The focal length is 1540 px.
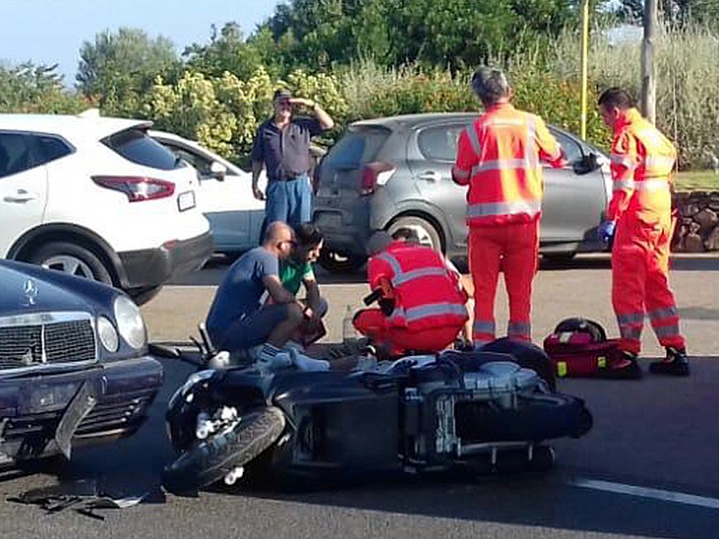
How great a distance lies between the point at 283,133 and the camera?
1280 cm

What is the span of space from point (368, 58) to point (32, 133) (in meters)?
19.0

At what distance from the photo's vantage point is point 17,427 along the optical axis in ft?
20.8

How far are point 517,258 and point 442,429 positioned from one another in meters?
2.94

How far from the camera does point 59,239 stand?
11517mm

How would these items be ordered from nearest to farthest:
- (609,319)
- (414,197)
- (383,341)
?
1. (383,341)
2. (609,319)
3. (414,197)

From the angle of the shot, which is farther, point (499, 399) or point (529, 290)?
point (529, 290)

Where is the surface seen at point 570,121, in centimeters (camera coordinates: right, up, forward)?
(303, 212, 2207)

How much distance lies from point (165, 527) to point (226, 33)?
40.6 meters

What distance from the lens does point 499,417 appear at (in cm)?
674

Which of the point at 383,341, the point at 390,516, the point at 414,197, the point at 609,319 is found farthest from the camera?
the point at 414,197

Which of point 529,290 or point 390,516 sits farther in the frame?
point 529,290

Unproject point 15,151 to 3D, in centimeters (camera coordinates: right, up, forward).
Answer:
(-259, 88, 1160)

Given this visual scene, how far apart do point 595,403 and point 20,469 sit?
334 cm

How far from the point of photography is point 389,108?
24.0 meters

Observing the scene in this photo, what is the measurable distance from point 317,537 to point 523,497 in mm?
1054

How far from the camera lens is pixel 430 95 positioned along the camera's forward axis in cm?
2345

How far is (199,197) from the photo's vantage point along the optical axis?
50.4 feet

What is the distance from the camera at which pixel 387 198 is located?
14.1 meters

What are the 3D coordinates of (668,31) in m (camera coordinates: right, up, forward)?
(5.04, 3.88, 25.12)

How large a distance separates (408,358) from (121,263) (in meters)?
4.73

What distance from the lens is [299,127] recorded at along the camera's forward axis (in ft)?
42.4

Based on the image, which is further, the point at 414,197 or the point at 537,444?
the point at 414,197
